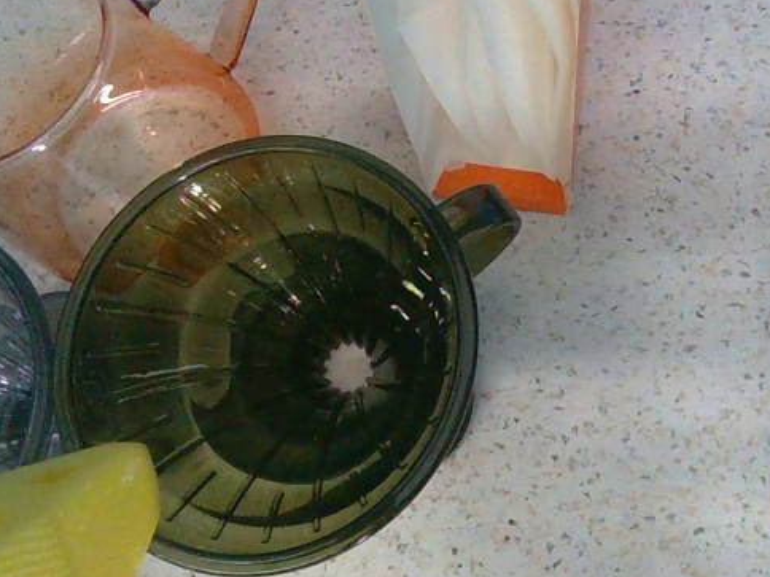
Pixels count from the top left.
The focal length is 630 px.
Is the green dripper rightward of where the gripper currently is?
No.
How far does the hand need to go straight ahead to be even with the green dripper? Tell me briefly.
The green dripper: 10.6 centimetres.
how much to move the arm left or right and up or down so it lines up with the filter pack
Tell me briefly.
0.7 centimetres right and 5.2 centimetres up.
